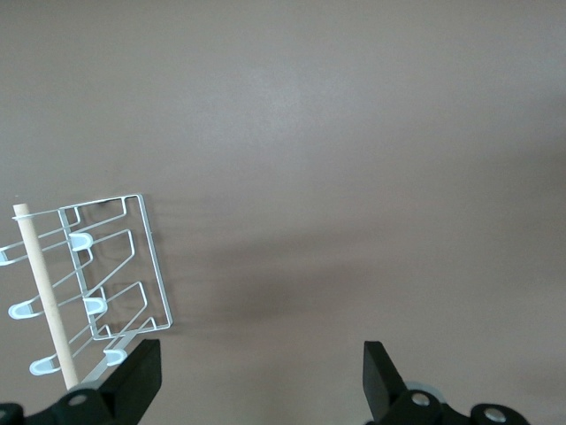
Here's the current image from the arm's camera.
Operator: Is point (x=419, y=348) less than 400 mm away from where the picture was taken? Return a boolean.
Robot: false
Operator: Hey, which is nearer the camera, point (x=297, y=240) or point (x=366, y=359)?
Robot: point (x=366, y=359)
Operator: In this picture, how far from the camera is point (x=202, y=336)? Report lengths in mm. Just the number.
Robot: 581
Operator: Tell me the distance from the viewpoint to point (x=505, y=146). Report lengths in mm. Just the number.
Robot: 534
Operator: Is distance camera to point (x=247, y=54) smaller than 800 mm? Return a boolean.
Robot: true
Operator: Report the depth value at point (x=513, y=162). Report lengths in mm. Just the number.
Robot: 539
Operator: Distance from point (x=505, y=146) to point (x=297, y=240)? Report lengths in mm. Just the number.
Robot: 359
